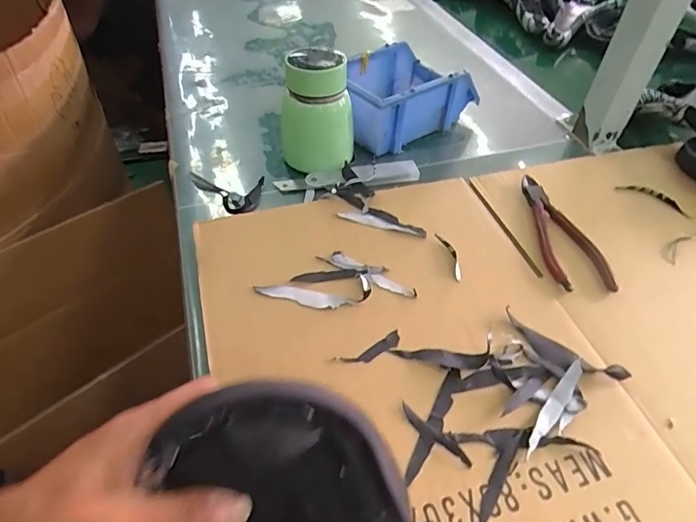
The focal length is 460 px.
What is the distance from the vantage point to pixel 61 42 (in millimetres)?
710

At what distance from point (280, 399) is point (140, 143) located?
1.703m

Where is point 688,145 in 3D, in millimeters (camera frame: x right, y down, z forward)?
(400, -136, 542)

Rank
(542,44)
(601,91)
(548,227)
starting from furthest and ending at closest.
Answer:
1. (542,44)
2. (601,91)
3. (548,227)

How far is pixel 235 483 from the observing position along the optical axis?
8.75 inches

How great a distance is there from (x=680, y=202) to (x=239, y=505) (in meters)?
0.519

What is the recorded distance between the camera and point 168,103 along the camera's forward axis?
2.052 feet

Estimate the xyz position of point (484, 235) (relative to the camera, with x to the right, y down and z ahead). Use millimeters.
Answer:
(133, -25, 449)

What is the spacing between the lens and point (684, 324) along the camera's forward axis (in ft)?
1.263

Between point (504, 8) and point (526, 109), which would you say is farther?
point (504, 8)

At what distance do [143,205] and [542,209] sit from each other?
61.4cm

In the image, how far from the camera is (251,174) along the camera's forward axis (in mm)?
551

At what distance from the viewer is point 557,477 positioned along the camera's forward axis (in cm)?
30.2

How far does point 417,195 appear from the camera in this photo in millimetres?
492

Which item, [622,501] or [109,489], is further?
[622,501]

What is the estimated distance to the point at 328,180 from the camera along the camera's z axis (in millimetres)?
512

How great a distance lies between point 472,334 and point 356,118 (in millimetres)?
291

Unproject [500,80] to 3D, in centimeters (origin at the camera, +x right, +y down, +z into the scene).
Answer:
(23.3, -27.5, 70.5)

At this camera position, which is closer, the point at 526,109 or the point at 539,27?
the point at 526,109

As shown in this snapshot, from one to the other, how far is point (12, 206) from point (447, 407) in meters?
0.701

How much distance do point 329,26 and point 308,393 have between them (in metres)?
0.814

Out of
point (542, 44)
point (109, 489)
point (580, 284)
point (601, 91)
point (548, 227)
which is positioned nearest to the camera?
point (109, 489)

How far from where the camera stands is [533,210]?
18.60 inches
